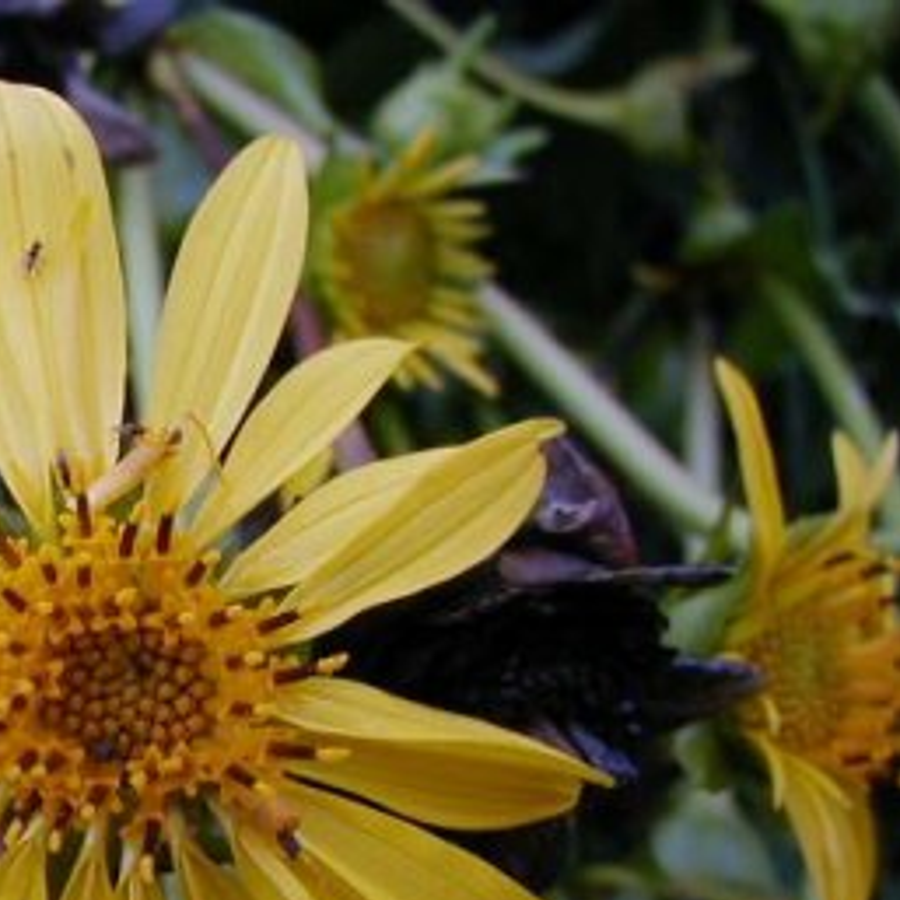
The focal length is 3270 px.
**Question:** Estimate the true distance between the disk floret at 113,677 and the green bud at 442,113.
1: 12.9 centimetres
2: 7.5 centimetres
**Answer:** 2

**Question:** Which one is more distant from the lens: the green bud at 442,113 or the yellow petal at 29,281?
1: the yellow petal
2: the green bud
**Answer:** 2

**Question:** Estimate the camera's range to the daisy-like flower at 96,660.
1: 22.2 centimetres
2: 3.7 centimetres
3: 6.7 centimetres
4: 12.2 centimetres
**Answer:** 1

